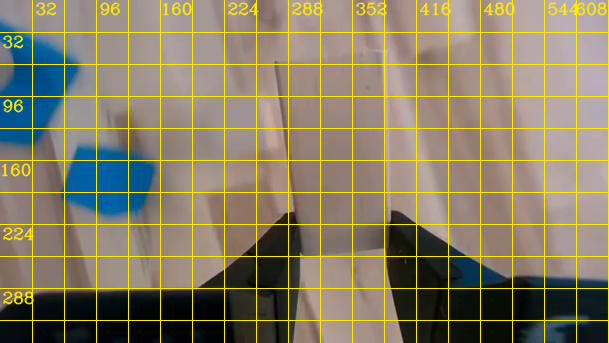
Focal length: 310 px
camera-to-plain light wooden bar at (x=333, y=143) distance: 8.8 centimetres
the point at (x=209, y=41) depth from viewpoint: 18.8 centimetres
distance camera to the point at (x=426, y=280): 6.9 centimetres
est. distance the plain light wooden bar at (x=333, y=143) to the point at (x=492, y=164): 12.9 centimetres
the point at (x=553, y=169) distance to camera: 17.1 centimetres
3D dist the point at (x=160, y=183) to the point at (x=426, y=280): 17.1 centimetres
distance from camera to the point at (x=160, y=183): 19.1 centimetres
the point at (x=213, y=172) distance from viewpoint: 18.8 centimetres
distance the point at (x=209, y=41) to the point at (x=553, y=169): 21.3 centimetres
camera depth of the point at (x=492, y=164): 17.4 centimetres
